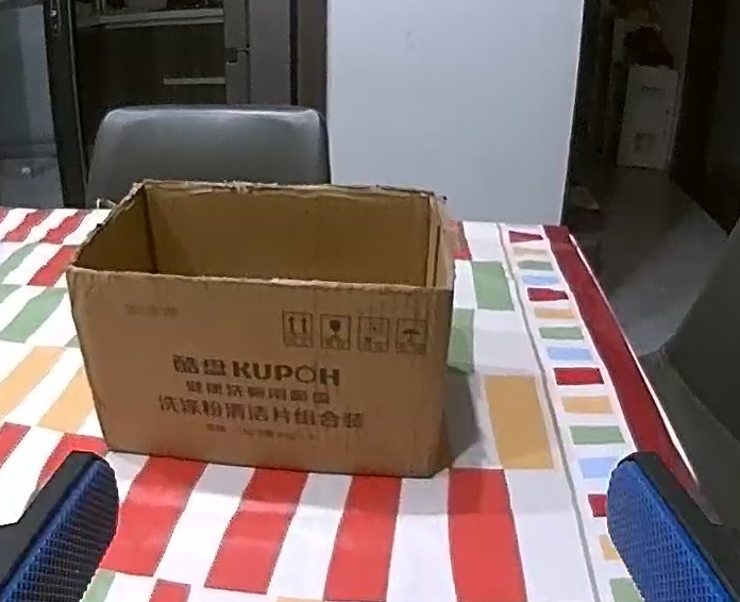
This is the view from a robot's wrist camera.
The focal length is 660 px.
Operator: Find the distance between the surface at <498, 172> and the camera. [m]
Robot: Approx. 1.554 metres.
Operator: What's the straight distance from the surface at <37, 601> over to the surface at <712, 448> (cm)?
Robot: Approx. 87.5 centimetres.
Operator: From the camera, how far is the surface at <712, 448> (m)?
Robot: Approx. 0.777 metres.
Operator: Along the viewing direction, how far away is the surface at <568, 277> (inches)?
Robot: Approx. 27.2 inches.
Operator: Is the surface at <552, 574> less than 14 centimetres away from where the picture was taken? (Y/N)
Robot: N.
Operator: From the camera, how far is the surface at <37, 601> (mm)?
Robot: Approx. 81 millimetres.
